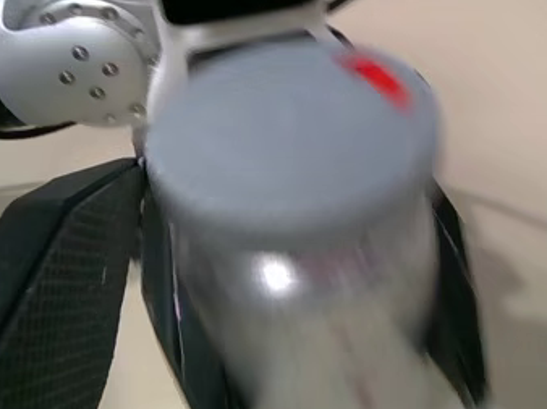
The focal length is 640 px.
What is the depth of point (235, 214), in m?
0.08
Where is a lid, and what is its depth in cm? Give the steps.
Location: (293, 143)
Edges: (146, 146), (436, 146)
Apparent span = 436 - 146 = 290 px
True span ≈ 4.3 cm
Depth = focal length · true span / apparent span = 640 · 4.3 / 290 = 9.5 cm
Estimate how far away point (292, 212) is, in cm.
8.3
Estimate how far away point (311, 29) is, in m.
0.16
